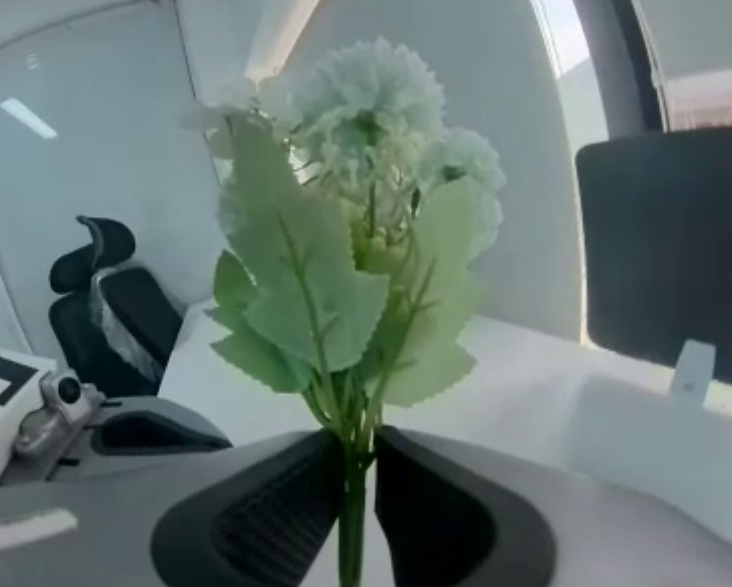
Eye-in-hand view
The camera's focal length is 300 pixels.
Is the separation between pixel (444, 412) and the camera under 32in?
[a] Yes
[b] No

[a]

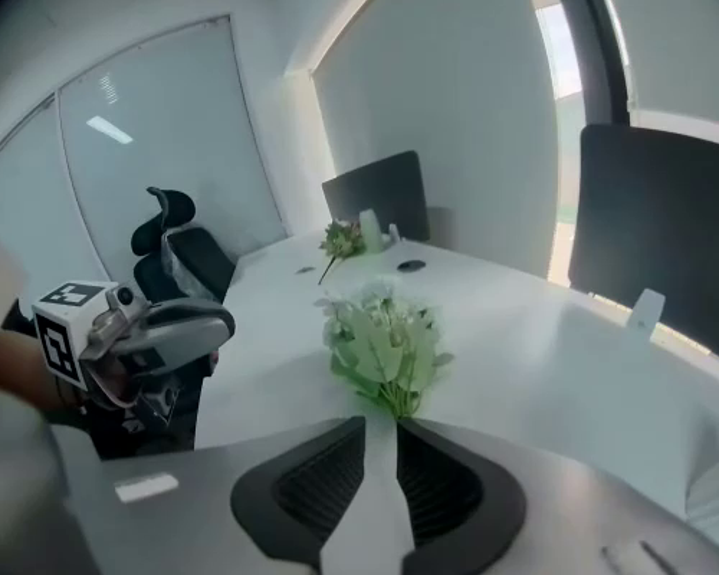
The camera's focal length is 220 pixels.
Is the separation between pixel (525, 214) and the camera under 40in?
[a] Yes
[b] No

[a]

